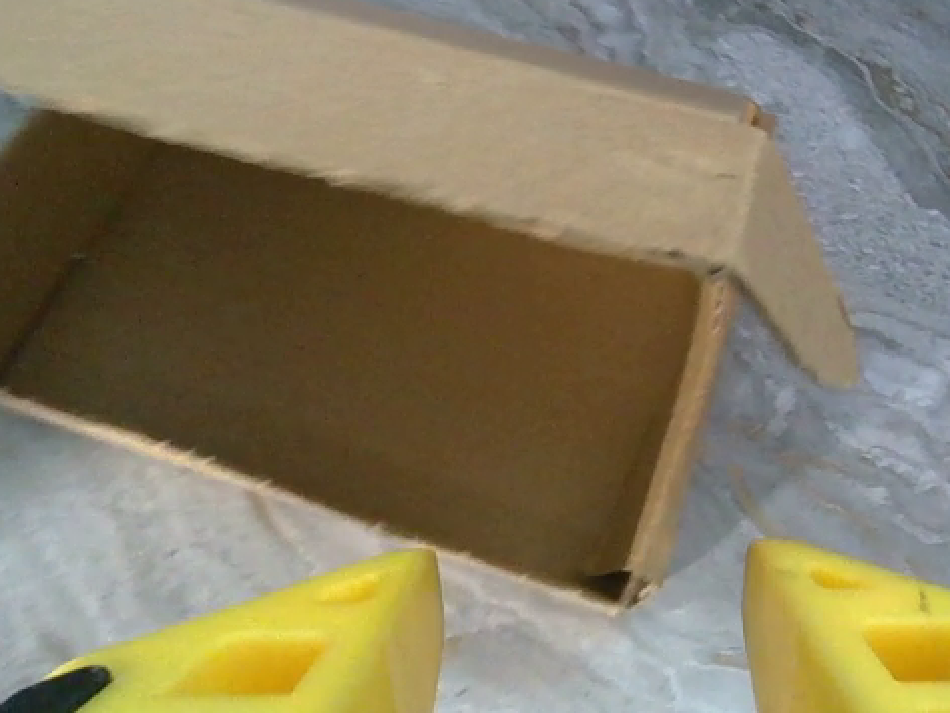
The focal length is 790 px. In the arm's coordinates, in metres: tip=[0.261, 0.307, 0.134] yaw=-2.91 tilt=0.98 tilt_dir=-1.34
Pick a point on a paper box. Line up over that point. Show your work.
Paper box: at (342, 336)
Spot straight below the gripper: (596, 674)
Gap right in the picture ≈ -0.075 m
Gap up in the picture ≈ 0.094 m
Picture right, in the arm's axes = (cos(yaw), sin(yaw)) = (cos(-2.91), sin(-2.91)) = (-0.973, -0.230)
Picture up, in the arm's axes = (-sin(yaw), cos(yaw)) = (0.230, -0.973)
Move = gap right × picture right + gap up × picture up = -0.075 × (-0.973, -0.230) + 0.094 × (0.230, -0.973) = (0.095, -0.074) m
Goal = tip + move = (0.261, 0.307) + (0.095, -0.074) = (0.356, 0.233) m
Length of the move = √(0.095² + (-0.074)²) = 0.120 m
Lined up before moving (within 0.02 m)? 0.120 ≥ 0.02, so no
